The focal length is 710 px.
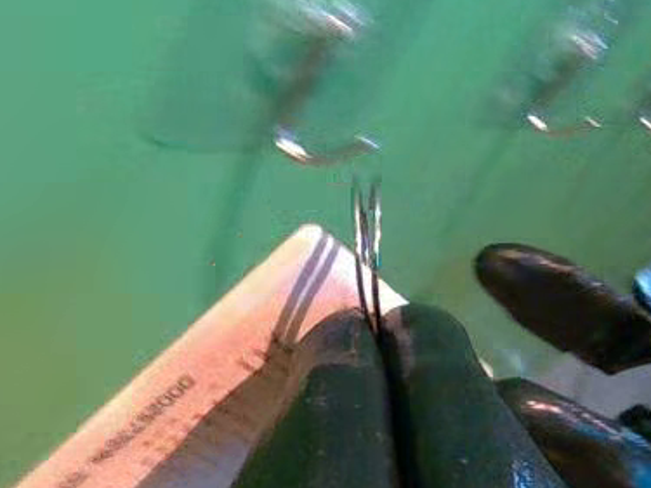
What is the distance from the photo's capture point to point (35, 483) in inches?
4.46

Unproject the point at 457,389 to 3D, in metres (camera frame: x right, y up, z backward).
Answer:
(0.014, -0.015, -0.074)

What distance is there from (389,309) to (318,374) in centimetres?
3.6

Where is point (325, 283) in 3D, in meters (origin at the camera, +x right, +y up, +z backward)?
(0.000, -0.007, -0.123)

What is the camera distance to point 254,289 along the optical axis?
119 millimetres

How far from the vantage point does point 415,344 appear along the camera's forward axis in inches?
3.32

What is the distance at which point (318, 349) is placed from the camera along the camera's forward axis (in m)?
0.087

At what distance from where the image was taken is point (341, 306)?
12.1 cm

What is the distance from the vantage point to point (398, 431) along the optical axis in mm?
72

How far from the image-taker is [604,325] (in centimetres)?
23.3

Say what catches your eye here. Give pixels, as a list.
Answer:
- thin metal ring (363, 245)

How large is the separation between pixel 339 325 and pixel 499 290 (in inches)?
5.77

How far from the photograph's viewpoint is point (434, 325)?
8.9cm
